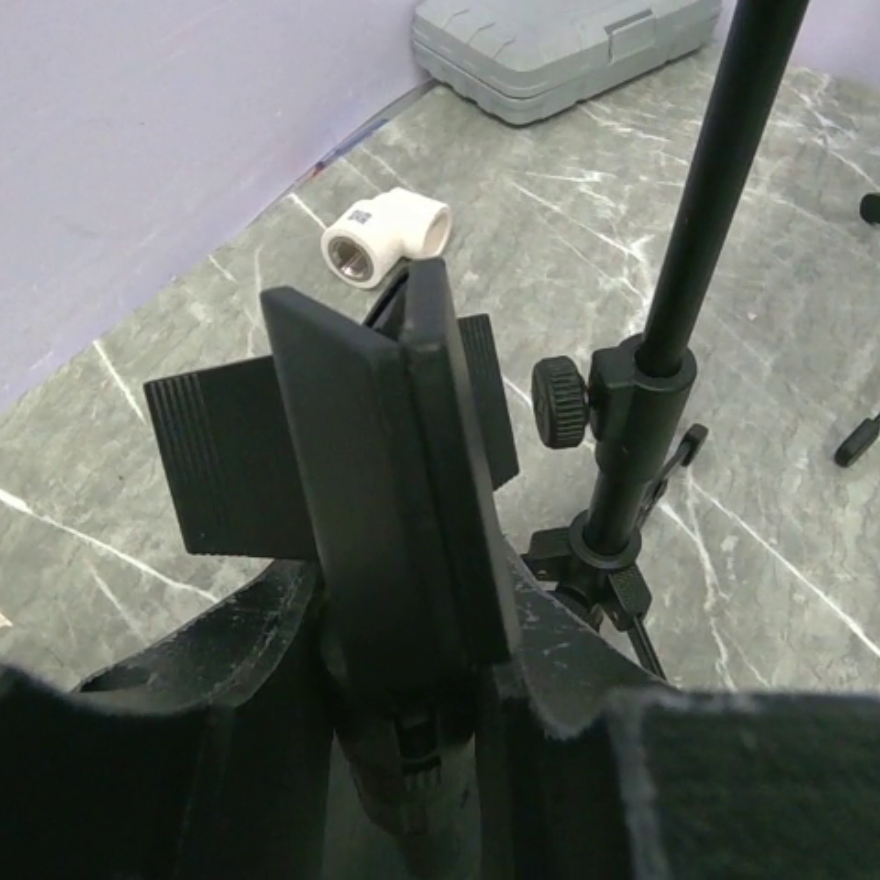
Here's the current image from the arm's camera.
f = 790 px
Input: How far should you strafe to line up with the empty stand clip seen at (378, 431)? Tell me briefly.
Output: Roughly 1mm to the left.
